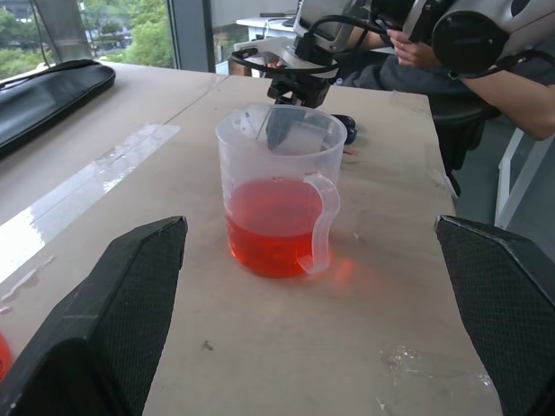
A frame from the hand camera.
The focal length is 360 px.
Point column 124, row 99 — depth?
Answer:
Its depth is about 55.9 cm.
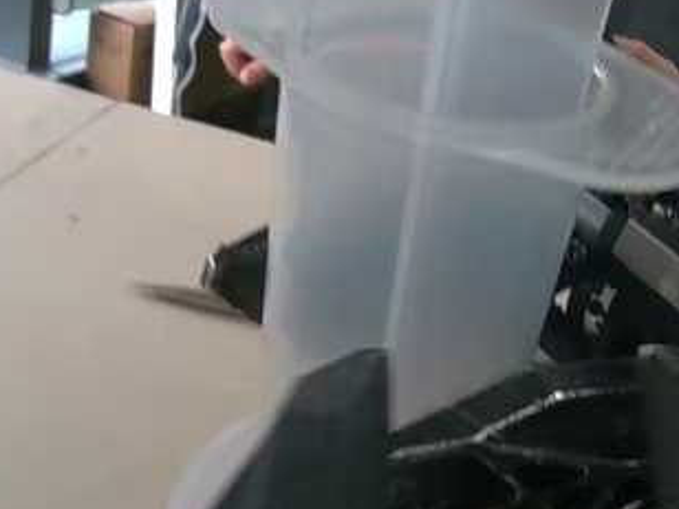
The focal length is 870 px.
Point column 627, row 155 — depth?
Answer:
Its depth is about 10.2 cm.
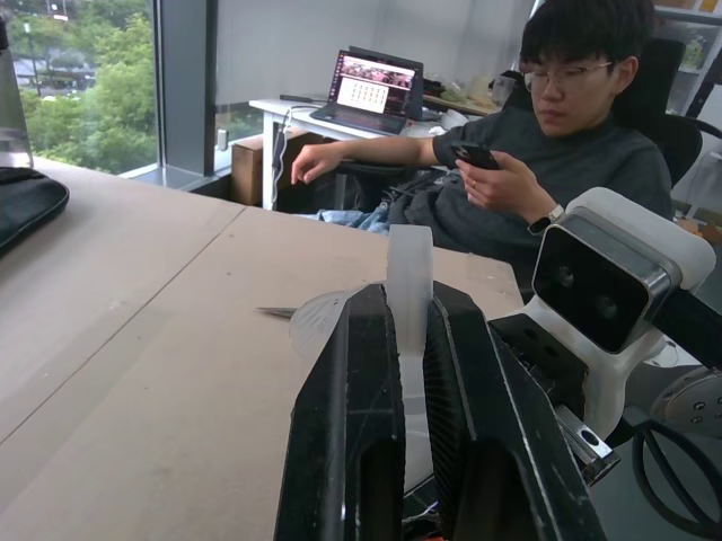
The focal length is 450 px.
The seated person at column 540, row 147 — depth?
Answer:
Its depth is about 91.2 cm.
